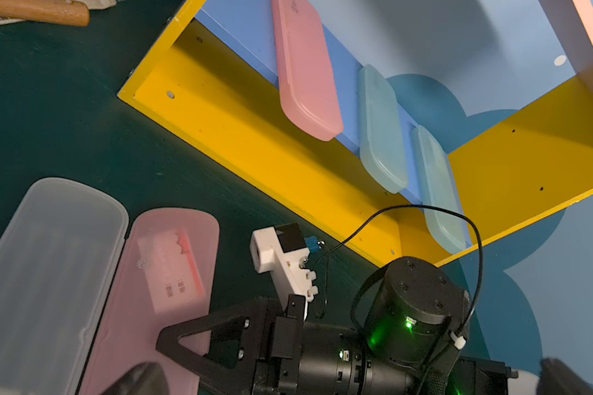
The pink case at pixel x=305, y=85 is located three hundred six millimetres from the end effector's fingertips.
